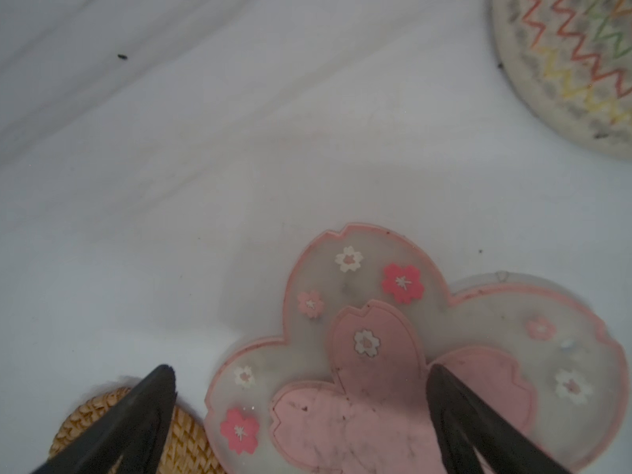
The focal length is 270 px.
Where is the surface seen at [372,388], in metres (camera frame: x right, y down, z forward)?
(0.023, 0.059, 0.114)

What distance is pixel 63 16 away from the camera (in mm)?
126

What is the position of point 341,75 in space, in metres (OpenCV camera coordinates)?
(0.010, -0.062, 0.108)

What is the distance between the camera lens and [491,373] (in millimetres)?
108

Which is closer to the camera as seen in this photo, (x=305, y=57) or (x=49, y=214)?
(x=305, y=57)

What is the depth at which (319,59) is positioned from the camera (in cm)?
10.8

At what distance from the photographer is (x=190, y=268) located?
0.402ft

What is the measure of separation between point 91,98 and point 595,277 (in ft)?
0.749

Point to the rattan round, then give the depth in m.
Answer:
(188, 435), 0.122 m

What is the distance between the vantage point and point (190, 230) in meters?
0.121

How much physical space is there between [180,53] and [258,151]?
59 millimetres

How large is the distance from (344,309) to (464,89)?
0.303ft

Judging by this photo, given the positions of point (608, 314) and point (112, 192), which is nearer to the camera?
point (608, 314)

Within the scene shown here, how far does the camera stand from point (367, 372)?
0.114 meters

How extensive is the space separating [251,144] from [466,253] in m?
0.097

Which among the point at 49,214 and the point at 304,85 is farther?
the point at 49,214

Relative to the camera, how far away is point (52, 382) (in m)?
0.137

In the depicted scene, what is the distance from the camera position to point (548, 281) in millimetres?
104
